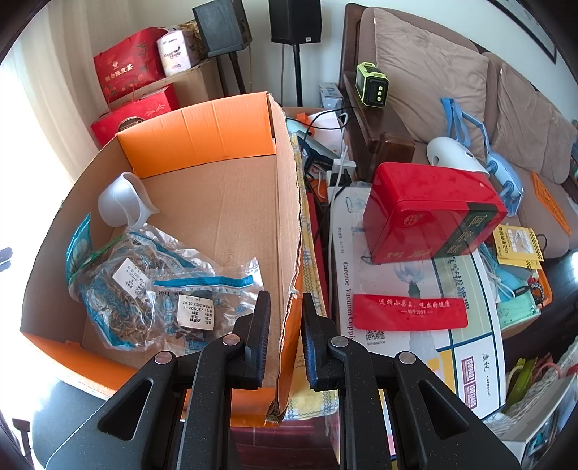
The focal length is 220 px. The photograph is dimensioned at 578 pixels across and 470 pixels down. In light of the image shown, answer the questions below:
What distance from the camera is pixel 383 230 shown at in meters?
0.241

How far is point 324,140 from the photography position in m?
0.617

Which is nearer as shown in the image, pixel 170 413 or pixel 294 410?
pixel 170 413

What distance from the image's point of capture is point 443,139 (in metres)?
0.503

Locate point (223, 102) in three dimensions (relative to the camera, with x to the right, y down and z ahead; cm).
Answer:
(-7.5, -17.2, 23.1)

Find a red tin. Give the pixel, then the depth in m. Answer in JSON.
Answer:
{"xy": [430, 213], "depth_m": 0.197}

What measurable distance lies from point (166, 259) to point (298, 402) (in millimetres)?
164

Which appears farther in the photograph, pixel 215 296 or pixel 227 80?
pixel 227 80

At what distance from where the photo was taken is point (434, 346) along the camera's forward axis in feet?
0.691

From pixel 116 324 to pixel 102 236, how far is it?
0.136 metres

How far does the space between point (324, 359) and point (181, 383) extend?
0.175 ft

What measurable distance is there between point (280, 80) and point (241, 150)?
786 mm

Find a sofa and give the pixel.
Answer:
(452,82)

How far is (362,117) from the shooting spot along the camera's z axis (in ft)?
1.377

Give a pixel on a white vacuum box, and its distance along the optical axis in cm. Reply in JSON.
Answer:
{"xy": [410, 343], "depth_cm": 21.8}

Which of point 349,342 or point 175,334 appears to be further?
point 175,334

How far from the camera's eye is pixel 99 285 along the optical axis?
0.156 m

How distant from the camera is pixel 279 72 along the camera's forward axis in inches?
30.47

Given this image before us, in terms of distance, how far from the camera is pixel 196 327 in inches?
6.04

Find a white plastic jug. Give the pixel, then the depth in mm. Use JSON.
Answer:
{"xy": [123, 202], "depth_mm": 201}

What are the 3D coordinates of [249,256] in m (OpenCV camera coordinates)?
(-0.032, 0.015, 0.207)
